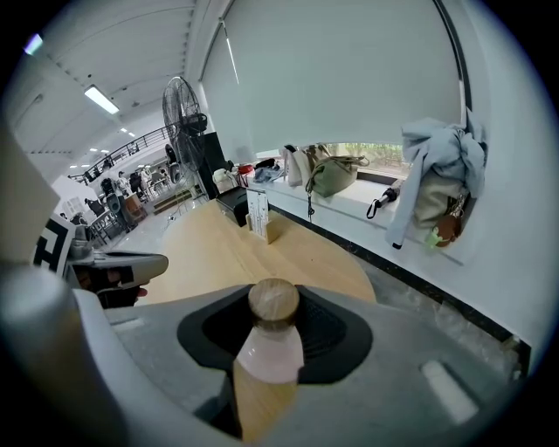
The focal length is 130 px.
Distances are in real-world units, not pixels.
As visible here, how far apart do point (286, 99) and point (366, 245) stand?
3.795 ft

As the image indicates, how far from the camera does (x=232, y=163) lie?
7.238 ft

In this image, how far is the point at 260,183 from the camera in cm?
129.6

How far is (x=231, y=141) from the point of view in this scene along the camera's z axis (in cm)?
185.4

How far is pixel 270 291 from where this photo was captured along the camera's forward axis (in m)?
0.094

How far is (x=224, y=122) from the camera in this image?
5.742 ft

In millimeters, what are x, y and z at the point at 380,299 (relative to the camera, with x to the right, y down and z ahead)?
(518, 388, 509)

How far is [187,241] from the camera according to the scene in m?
0.460

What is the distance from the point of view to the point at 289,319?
0.271ft

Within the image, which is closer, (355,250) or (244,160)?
(355,250)

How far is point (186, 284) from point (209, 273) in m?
0.069

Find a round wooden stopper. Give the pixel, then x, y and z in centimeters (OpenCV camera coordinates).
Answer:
(273, 301), at (-0.3, 5.9, 8.9)

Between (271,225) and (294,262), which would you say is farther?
(271,225)

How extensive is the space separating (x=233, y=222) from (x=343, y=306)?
0.488m

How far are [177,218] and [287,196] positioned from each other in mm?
819

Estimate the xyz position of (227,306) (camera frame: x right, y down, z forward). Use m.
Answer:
(-0.030, 0.051, 0.070)

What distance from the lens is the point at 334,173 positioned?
2.041 feet

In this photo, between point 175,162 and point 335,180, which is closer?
point 335,180
